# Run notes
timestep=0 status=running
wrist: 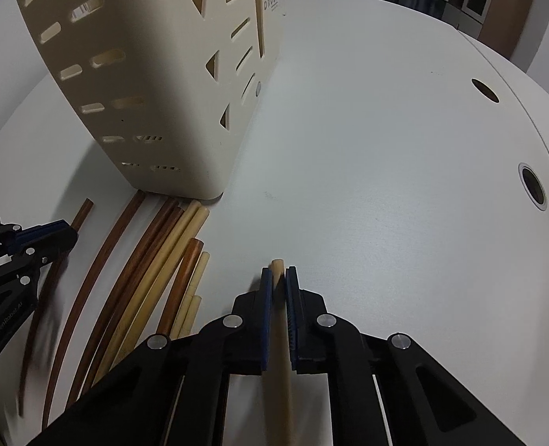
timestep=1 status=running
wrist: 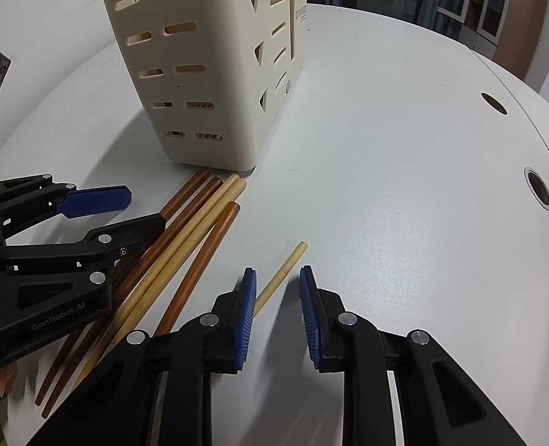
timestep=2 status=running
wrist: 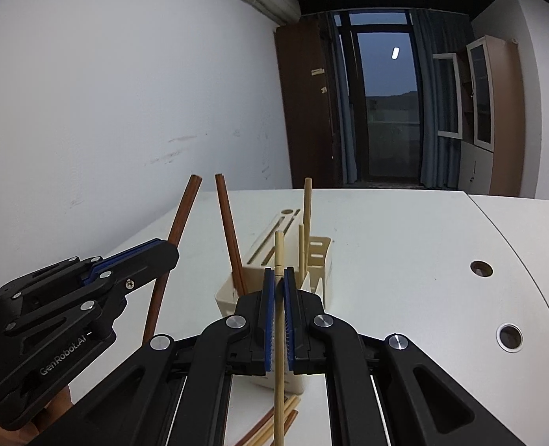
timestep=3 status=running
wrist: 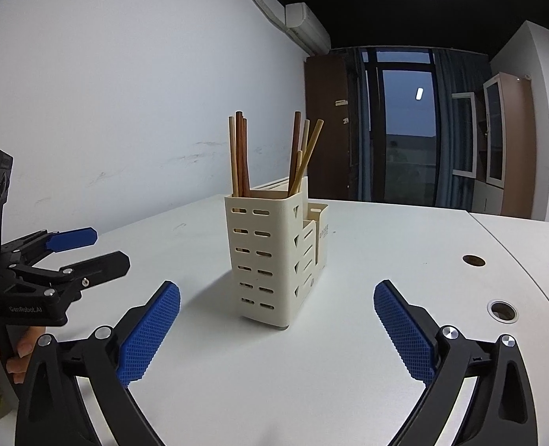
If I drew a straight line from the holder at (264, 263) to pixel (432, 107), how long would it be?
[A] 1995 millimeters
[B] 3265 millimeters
[B] 3265 millimeters
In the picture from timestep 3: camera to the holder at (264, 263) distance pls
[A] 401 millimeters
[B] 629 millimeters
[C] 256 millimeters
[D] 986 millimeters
[C] 256 millimeters
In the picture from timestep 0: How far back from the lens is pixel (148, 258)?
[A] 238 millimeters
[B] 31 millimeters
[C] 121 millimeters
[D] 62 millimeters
[C] 121 millimeters
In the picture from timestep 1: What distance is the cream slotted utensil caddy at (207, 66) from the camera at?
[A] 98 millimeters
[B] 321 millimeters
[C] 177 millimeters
[A] 98 millimeters
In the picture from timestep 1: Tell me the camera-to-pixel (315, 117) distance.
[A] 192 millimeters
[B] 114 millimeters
[A] 192 millimeters
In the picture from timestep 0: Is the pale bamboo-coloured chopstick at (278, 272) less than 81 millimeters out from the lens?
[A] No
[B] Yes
[A] No
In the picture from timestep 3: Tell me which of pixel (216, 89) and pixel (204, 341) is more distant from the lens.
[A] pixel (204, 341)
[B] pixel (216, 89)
[B] pixel (216, 89)
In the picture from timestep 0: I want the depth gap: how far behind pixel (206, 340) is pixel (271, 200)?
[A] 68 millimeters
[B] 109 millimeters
[A] 68 millimeters
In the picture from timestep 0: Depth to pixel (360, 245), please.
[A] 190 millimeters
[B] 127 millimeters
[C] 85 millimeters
[B] 127 millimeters
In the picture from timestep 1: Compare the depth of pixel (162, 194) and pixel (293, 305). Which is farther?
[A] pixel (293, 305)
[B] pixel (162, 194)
[B] pixel (162, 194)
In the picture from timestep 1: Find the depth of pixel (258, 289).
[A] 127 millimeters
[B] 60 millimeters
[A] 127 millimeters
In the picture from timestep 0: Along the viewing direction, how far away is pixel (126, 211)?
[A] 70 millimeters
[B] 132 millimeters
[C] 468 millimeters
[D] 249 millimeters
[B] 132 millimeters
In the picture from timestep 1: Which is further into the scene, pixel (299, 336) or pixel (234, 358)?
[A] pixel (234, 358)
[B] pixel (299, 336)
[B] pixel (299, 336)
